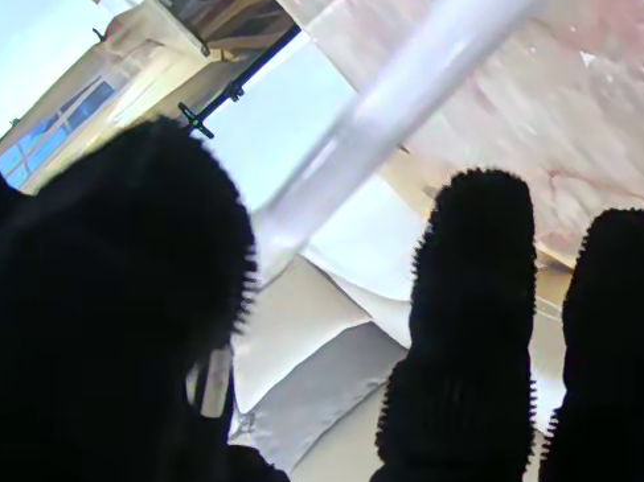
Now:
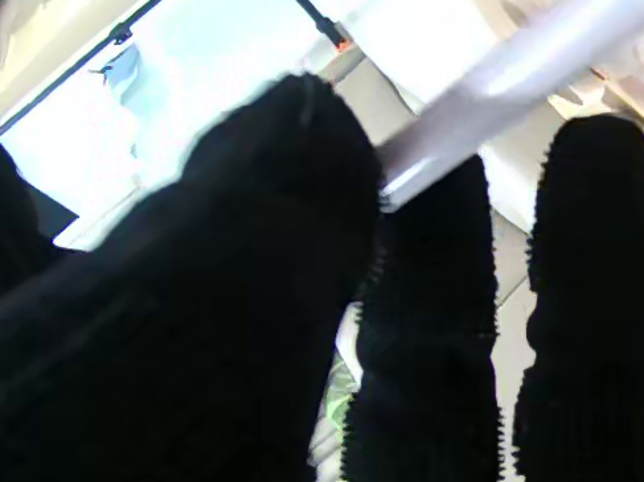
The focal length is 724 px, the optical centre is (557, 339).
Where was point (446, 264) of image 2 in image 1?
moved
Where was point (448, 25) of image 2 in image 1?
[377, 212]
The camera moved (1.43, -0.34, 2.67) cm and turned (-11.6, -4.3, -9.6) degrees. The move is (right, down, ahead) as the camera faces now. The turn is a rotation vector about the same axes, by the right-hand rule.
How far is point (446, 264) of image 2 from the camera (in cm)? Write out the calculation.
In image 1: it moved, so can't triangulate
Estimated depth: about 10.6 cm
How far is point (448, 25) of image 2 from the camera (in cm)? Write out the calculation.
In image 1: (377, 212)
Lens distortion: small
With the camera's turn undone = (377, 212) rotated by (11.6, 4.3, 9.6) degrees = (462, 31)
Disparity in x = 462 - 448 = 14 px
Pixels from centre = 462 - 557 = -95 px
Depth = (focal length * move right - pixels from centre * move ahead) / disparity = (724 * 1.43 - (-95) * 2.67) / 14 = (1035.32 - (-253.65)) / 14 = 1288.97 / 14 = 92.1 cm
